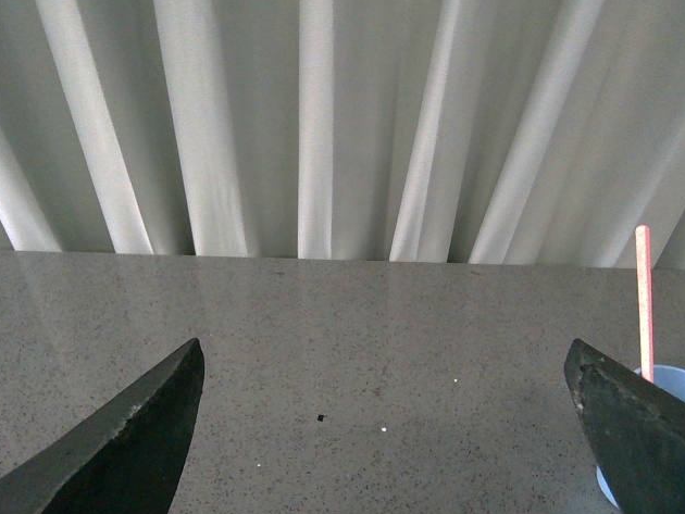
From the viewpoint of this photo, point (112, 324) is 51.4 cm away.
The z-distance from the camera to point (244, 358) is 47.4 cm.
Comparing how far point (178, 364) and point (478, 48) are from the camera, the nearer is point (178, 364).
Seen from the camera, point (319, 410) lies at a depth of 41.6 cm.
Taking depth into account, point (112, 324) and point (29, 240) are 25.8 cm apart.
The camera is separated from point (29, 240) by 64.6 cm.
